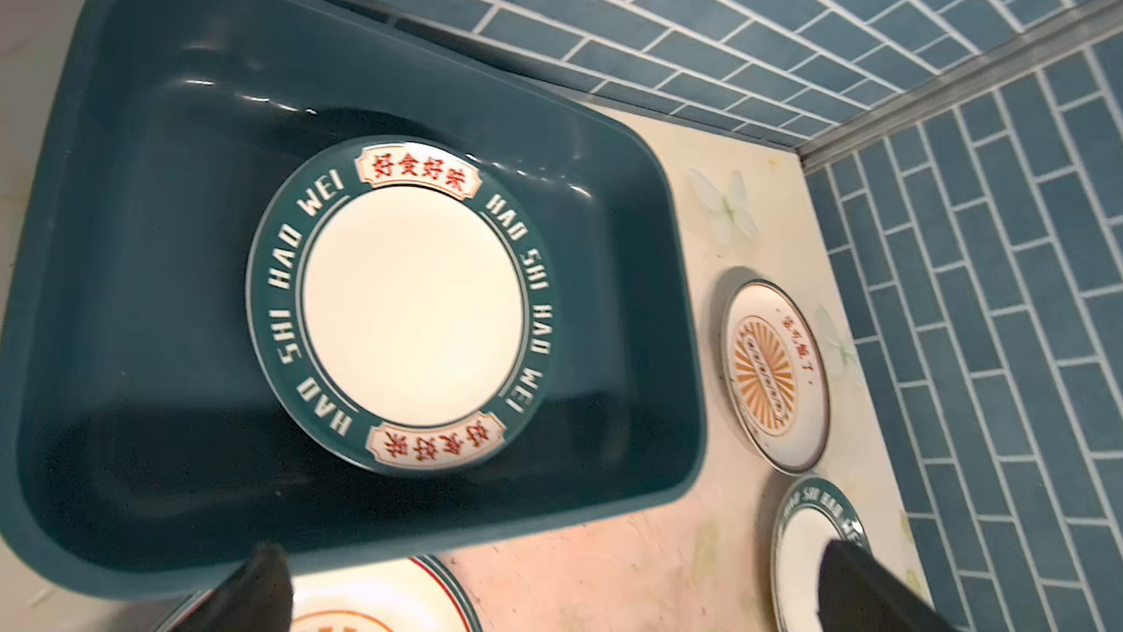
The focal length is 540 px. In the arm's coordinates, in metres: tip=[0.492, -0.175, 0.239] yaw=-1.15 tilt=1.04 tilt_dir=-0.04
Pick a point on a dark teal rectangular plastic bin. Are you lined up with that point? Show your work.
Dark teal rectangular plastic bin: pixel (149, 463)
Going straight down, the gripper lands at: (270, 536)
Offset right in the image ≈ -0.051 m
Offset up in the image ≈ 0.028 m
Image right, in the arm's axes = (cos(yaw), sin(yaw)) = (cos(-1.15), sin(-1.15)) = (0.408, -0.913)
Image up, in the arm's axes = (-sin(yaw), cos(yaw)) = (0.913, 0.408)
Move = offset right · image right + offset up · image up = -0.051 · (0.408, -0.913) + 0.028 · (0.913, 0.408) = (0.005, 0.058) m
Target = tip + move = (0.492, -0.175) + (0.005, 0.058) = (0.497, -0.117) m
Distance to move = √(0.005² + 0.058²) = 0.058 m
Lined up (within 0.02 m)? 0.058 ≥ 0.02, so no
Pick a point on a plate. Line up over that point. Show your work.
Plate: pixel (399, 269)
Going straight down, the gripper lands at: (270, 536)
Offset right in the image ≈ 0.045 m
Offset up in the image ≈ 0.129 m
Image right, in the arm's axes = (cos(yaw), sin(yaw)) = (cos(-1.15), sin(-1.15)) = (0.408, -0.913)
Image up, in the arm's axes = (-sin(yaw), cos(yaw)) = (0.913, 0.408)
Move = offset right · image right + offset up · image up = 0.045 · (0.408, -0.913) + 0.129 · (0.913, 0.408) = (0.136, 0.012) m
Target = tip + move = (0.492, -0.175) + (0.136, 0.012) = (0.628, -0.163) m
Distance to move = √(0.136² + 0.012²) = 0.137 m
Already lined up (within 0.02 m)? 0.137 ≥ 0.02, so no
